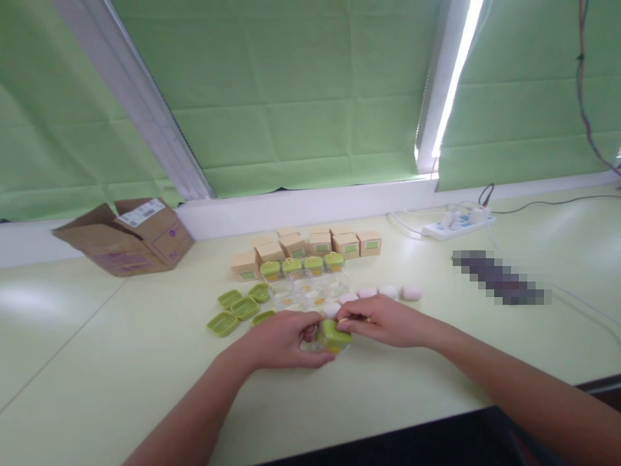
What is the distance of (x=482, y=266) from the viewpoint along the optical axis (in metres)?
0.427

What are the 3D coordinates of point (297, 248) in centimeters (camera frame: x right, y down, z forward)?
(-3.1, 5.2, 53.2)

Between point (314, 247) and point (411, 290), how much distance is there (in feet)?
0.801

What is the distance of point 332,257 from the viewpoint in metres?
0.471

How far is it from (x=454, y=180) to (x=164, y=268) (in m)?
0.951

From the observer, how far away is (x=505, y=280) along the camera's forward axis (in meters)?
0.389

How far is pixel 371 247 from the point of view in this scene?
1.648 feet

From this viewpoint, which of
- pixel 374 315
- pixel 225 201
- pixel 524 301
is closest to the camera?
pixel 374 315

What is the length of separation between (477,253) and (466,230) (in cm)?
15.4

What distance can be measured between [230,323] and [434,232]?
0.558 metres

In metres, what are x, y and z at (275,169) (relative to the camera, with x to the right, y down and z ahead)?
(-0.113, -0.278, 0.710)

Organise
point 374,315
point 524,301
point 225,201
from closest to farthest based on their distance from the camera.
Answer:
point 374,315, point 524,301, point 225,201

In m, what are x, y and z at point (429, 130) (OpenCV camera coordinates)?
(0.371, -0.423, 0.642)

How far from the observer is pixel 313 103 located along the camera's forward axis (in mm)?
620

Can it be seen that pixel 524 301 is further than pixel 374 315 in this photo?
Yes

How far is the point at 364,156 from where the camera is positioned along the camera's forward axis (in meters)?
0.730

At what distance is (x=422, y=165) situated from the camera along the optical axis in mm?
706

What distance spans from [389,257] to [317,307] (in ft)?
0.802

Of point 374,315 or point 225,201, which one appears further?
point 225,201

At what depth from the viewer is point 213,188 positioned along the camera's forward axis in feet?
2.401

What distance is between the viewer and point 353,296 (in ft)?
1.256

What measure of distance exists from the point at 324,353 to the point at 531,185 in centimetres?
104.0
